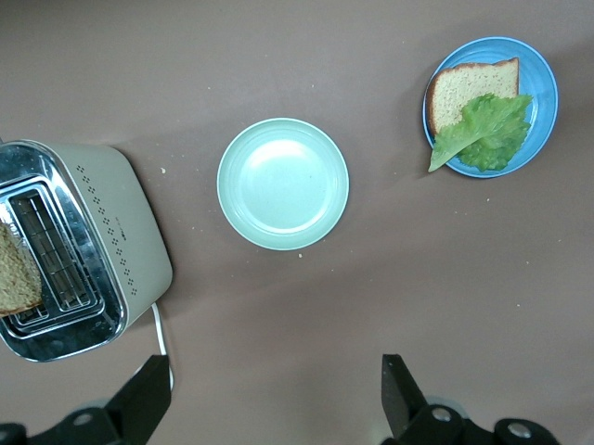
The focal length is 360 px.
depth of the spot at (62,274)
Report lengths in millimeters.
419

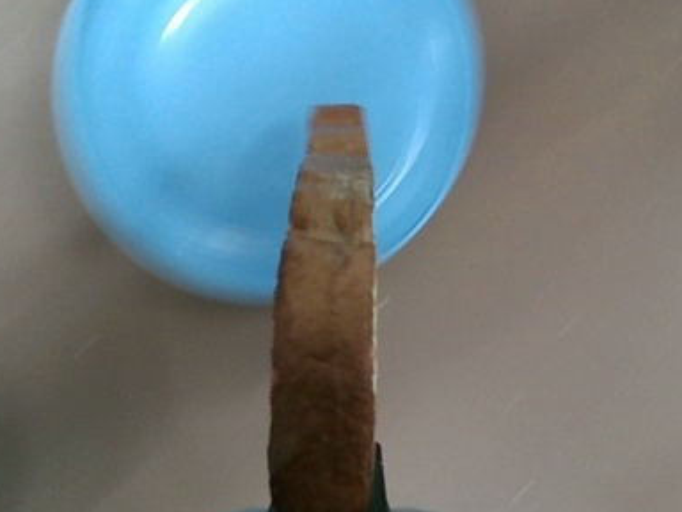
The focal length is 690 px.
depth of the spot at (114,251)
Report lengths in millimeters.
353

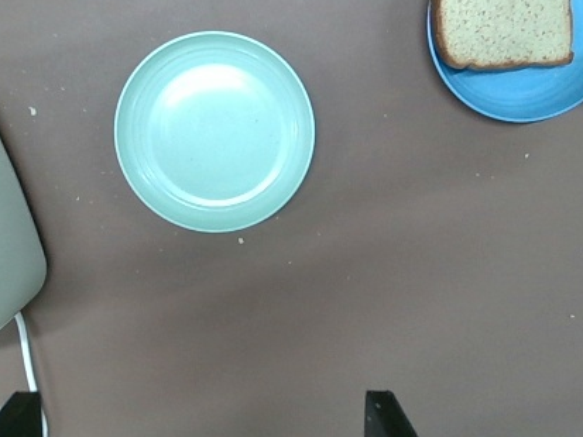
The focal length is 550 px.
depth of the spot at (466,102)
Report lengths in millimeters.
550

